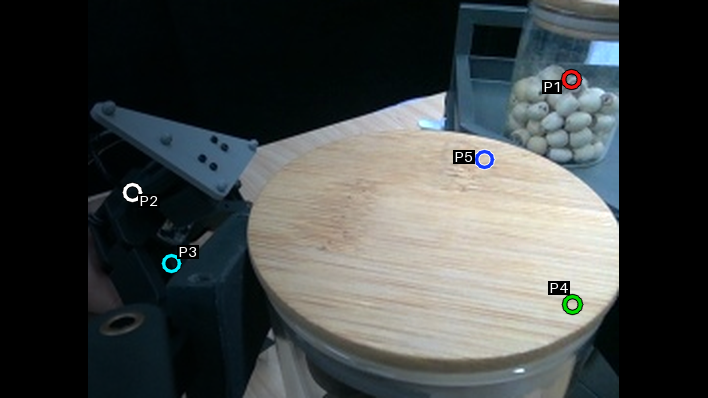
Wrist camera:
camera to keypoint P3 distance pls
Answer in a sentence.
I'd say 21.8 cm.
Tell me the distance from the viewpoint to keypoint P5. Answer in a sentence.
The depth is 9.0 cm.
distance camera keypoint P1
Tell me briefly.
Roughly 19.0 cm from the viewpoint.
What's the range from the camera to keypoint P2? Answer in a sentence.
That's 21.0 cm.
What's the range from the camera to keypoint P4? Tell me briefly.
5.9 cm, roughly.
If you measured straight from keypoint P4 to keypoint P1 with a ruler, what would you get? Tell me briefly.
About 16.3 cm.
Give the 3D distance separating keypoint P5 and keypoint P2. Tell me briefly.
About 17.9 cm.
